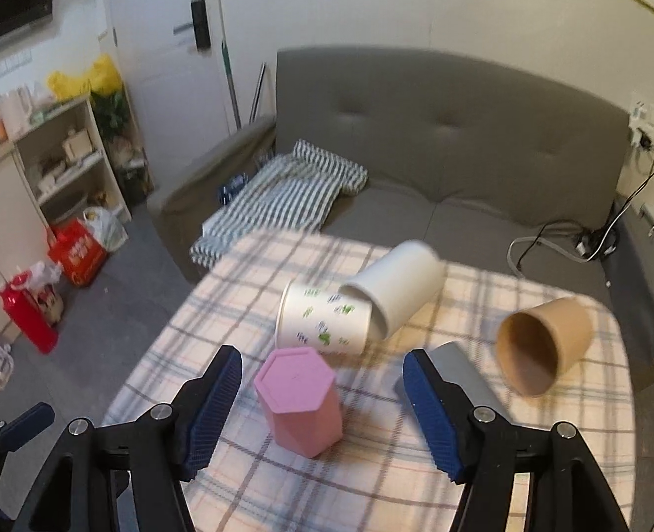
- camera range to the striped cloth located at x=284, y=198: 31.4 in
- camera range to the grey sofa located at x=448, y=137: 30.4 in
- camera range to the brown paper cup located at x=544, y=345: 10.9 in
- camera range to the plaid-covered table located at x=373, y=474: 8.2 in
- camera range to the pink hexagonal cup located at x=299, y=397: 6.9 in
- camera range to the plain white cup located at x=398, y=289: 11.0 in
